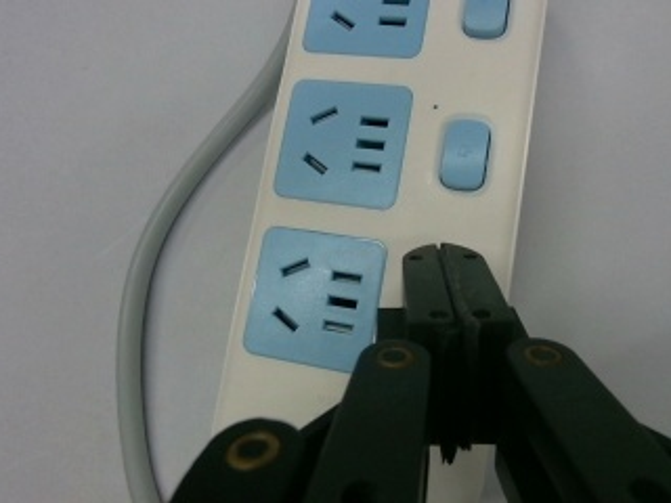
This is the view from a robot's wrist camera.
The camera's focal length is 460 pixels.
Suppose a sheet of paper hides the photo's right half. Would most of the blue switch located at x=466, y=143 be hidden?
yes

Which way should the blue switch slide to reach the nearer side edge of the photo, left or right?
right

